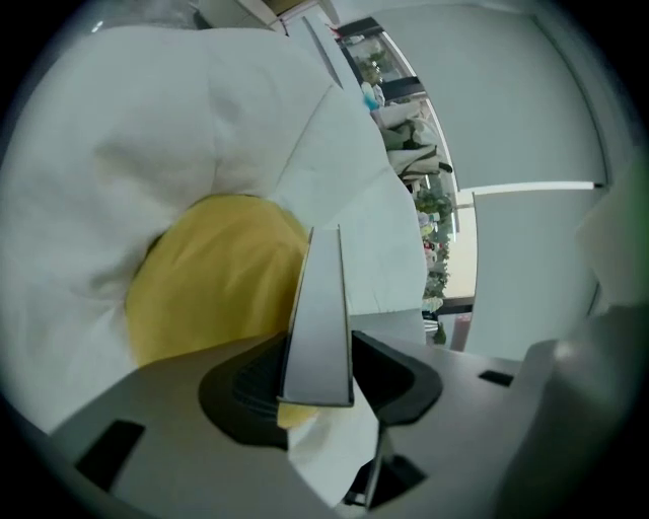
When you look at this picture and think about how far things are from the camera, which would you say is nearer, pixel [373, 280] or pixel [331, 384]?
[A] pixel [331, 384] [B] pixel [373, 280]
A
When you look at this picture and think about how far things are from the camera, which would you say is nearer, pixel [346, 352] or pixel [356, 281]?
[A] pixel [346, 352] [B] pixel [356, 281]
A
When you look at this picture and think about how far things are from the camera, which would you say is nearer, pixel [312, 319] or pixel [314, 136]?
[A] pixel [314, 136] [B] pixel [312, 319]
B
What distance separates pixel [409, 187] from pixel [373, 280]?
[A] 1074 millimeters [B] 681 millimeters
B
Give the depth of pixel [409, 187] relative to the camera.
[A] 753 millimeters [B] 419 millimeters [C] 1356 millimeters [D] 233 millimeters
A
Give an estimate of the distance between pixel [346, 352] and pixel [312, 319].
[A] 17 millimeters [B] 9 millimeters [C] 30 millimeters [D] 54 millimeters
C
